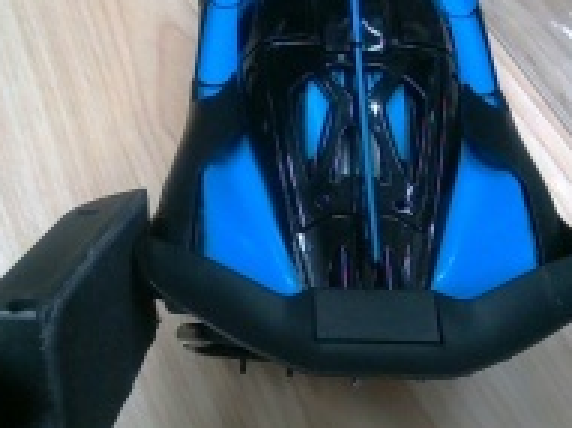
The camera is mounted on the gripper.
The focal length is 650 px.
What's the z-distance of point (525, 366) from the camera?

~0.138 m.

What's the depth to point (130, 300)?

~0.084 m.

Estimate how far point (238, 124) lies from point (453, 267) in the physical scene.

~0.036 m.

How far off is point (441, 166) from whoever took this picture?

~0.091 m.

